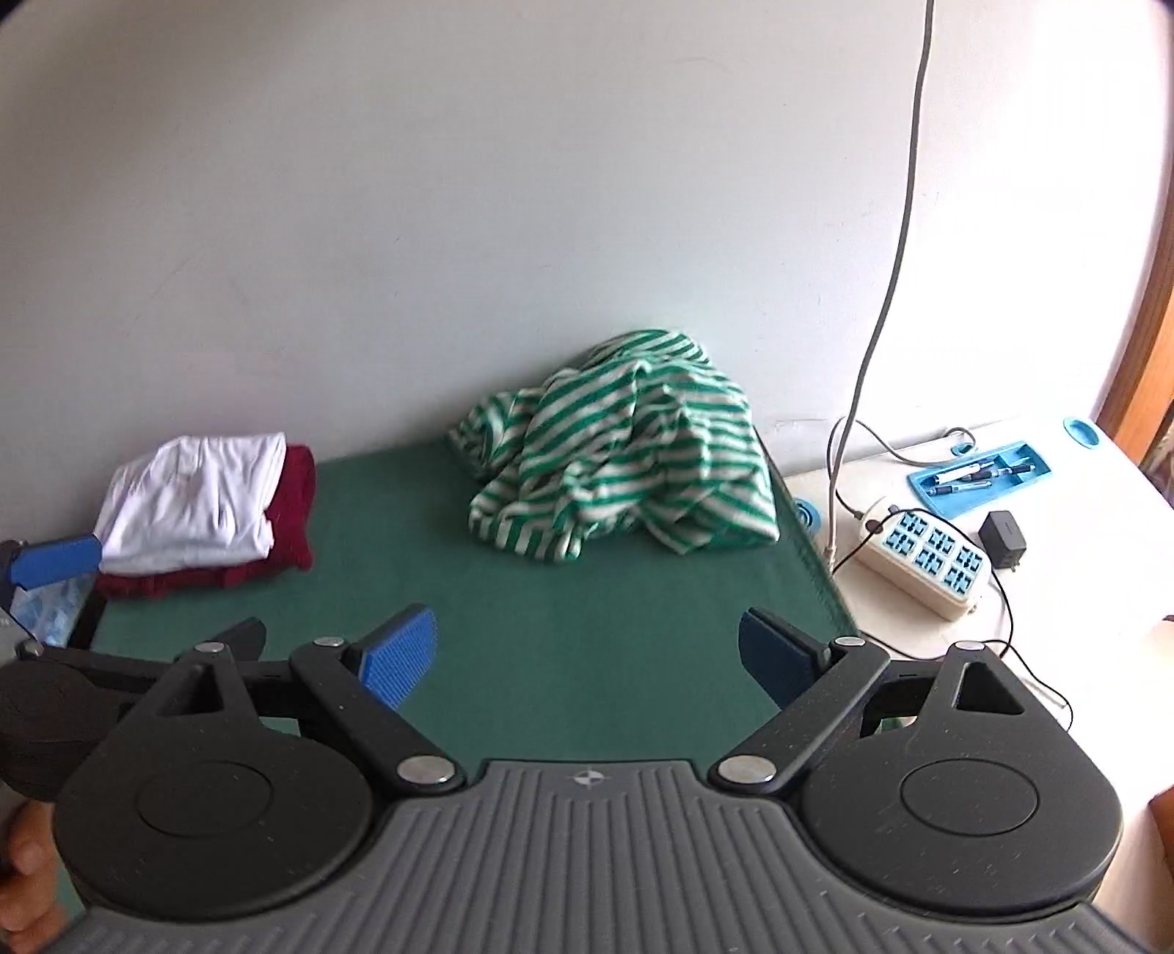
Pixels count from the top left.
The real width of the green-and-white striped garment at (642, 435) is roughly 26 cm.
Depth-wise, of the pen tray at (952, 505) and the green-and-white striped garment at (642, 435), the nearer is the green-and-white striped garment.
